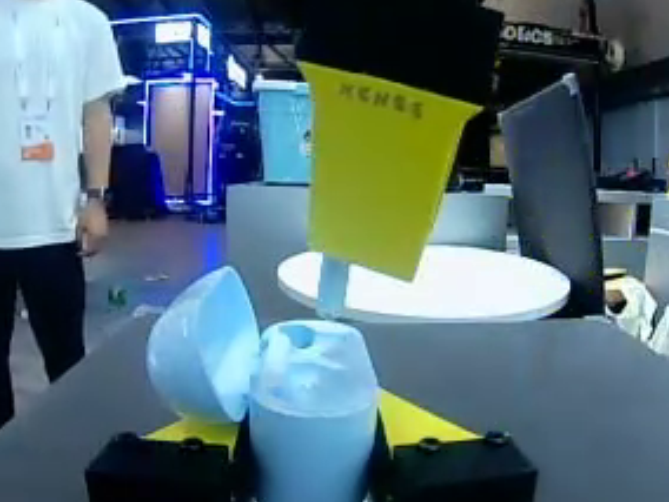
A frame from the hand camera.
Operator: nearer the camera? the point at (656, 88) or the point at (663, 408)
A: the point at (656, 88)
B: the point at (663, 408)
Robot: B
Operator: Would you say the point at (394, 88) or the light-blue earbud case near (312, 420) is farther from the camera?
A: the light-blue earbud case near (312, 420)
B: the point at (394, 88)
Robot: A
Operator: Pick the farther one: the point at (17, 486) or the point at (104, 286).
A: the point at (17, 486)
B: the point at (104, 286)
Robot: B
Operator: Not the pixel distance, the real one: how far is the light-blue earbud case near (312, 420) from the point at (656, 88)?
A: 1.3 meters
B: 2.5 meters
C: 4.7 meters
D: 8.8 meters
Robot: C
